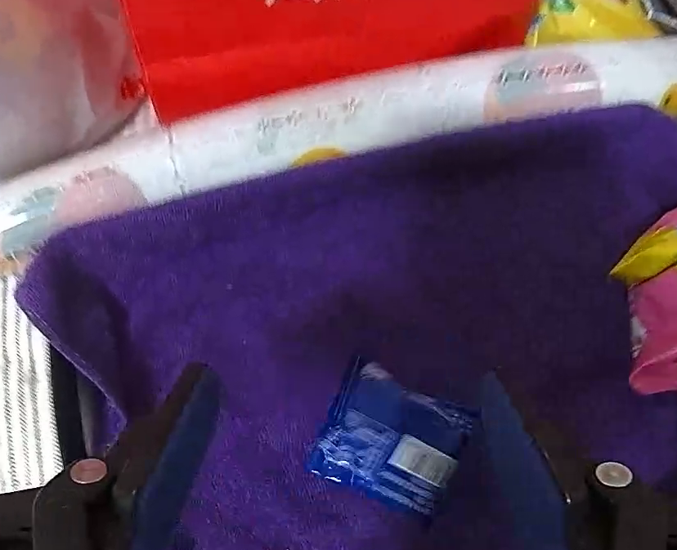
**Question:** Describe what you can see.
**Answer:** A small shiny blue packet with a barcode lies on a purple cloth between two gripper fingers, with a red item, a pale patterned strip and some colourful packaging around the edges.

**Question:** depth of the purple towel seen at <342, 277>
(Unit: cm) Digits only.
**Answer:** 22.2

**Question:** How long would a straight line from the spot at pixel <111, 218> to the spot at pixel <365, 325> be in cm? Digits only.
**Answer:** 11.8

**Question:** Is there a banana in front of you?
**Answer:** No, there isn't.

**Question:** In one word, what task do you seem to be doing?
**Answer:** Grasping

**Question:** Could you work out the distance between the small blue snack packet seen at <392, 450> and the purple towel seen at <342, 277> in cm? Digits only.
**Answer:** 8.1

